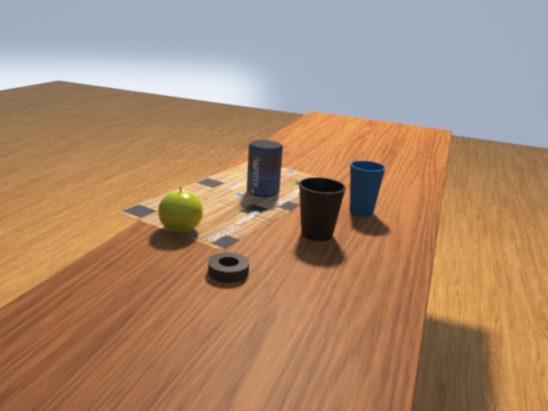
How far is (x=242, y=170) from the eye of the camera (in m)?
1.276

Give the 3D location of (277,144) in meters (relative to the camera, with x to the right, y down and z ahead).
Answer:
(0.008, -0.132, 1.112)

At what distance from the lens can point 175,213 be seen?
2.903 ft

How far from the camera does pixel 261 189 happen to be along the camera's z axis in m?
1.108

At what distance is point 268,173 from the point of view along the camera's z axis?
1095mm

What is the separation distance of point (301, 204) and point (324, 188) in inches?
2.71

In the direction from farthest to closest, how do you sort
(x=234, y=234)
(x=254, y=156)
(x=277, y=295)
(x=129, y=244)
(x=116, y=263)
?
1. (x=254, y=156)
2. (x=234, y=234)
3. (x=129, y=244)
4. (x=116, y=263)
5. (x=277, y=295)

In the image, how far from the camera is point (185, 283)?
0.768 metres

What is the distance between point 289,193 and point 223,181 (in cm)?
16.1

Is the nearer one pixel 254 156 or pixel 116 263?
pixel 116 263

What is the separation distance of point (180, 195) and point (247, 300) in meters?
0.254

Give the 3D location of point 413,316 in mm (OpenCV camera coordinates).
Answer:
(197, 157, 729)

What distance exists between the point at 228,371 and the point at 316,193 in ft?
1.255

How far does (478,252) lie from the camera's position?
271.7 centimetres

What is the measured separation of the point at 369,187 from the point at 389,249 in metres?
0.153

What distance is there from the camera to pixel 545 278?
2.493m

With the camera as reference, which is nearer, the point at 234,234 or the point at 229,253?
the point at 229,253

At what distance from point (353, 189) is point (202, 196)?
0.317 metres

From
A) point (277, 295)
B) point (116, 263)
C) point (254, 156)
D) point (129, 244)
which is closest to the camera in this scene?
point (277, 295)

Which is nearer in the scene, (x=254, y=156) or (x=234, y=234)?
(x=234, y=234)

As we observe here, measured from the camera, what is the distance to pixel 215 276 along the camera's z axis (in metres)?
0.781

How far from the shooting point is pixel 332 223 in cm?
92.7

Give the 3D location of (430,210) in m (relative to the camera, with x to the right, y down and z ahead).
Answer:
(0.338, 0.010, 1.116)
